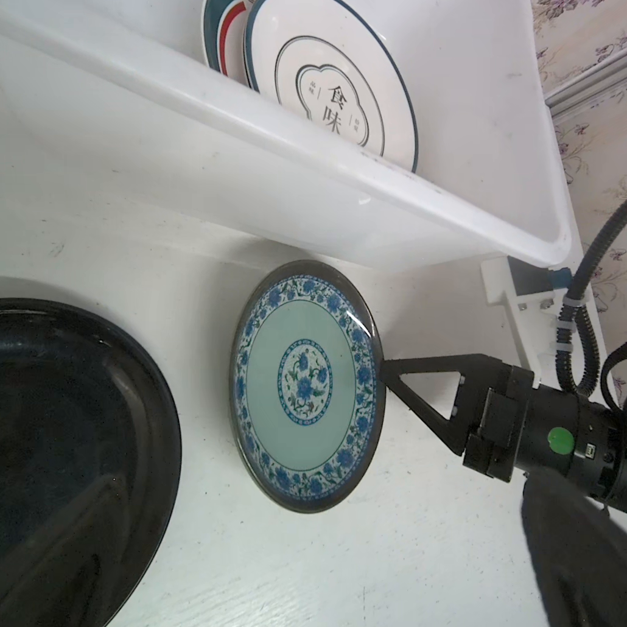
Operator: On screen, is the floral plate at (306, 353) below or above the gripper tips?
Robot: In the shot, the floral plate at (306, 353) is above the gripper tips.
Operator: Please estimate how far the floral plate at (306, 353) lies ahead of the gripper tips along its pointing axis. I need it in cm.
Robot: 16.1 centimetres ahead.
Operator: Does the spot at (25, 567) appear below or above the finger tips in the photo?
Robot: The spot at (25, 567) appears below the finger tips in the photo.
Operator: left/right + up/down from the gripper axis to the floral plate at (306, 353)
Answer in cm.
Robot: The sideways and vertical offset from the gripper's axis to the floral plate at (306, 353) is 1.6 centimetres to the left and 9.1 centimetres down.
